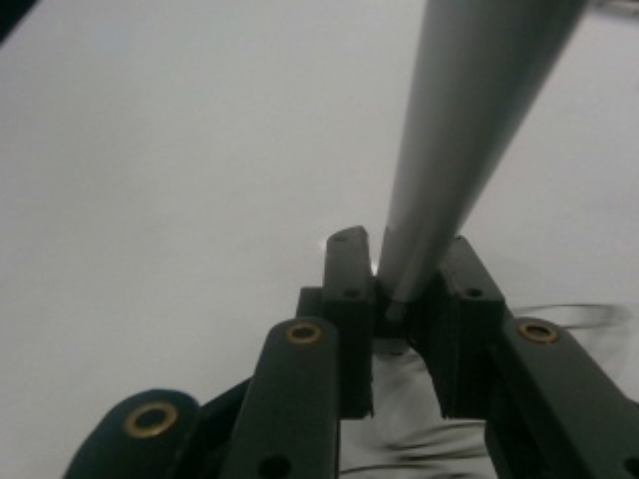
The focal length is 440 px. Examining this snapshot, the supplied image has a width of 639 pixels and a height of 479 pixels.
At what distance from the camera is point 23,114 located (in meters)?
0.253

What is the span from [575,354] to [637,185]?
157 millimetres

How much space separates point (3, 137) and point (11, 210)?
0.056 m

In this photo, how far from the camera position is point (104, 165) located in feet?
0.700

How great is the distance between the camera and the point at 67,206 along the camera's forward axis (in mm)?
209

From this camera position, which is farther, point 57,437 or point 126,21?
point 126,21

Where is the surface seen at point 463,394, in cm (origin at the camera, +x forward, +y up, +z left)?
(7.5, -2.7, -2.5)

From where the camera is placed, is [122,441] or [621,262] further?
[621,262]

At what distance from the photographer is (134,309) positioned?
7.11 inches

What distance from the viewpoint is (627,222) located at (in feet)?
0.571

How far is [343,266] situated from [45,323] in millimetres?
153

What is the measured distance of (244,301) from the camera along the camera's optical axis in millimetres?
176

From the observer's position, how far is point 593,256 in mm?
173

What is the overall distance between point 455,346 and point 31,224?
0.686ft

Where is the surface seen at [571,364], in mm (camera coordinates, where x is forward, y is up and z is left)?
(60, -18, -36)

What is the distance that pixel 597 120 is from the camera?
0.194 meters

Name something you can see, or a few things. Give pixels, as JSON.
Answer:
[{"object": "grey marker", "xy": [473, 126]}]

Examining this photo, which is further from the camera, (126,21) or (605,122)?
(126,21)
